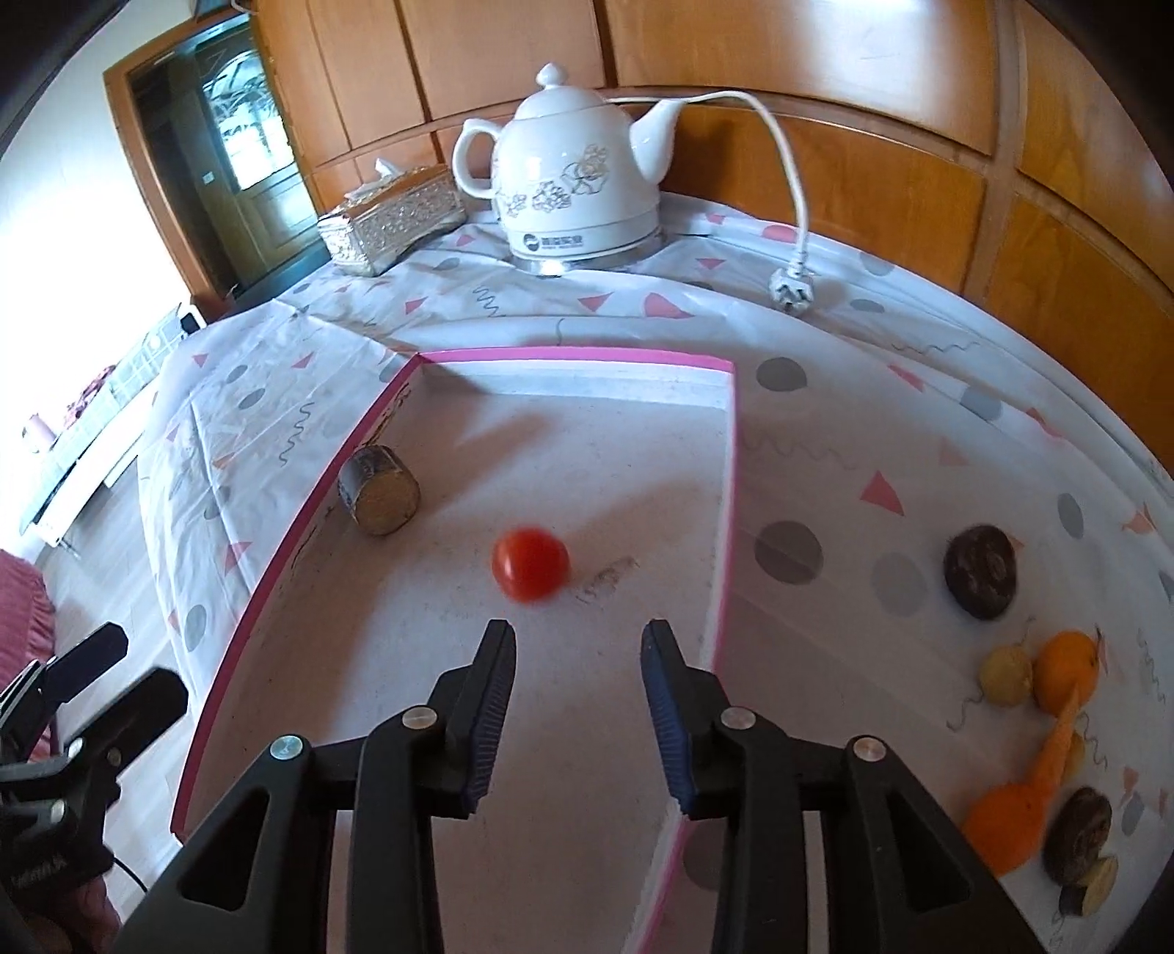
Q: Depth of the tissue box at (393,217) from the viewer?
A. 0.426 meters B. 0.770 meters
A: A
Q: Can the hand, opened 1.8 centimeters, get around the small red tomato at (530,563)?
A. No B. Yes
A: A
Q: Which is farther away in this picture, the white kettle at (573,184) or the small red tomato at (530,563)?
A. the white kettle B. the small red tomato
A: A
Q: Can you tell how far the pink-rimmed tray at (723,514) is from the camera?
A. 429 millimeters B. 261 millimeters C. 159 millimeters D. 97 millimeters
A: C
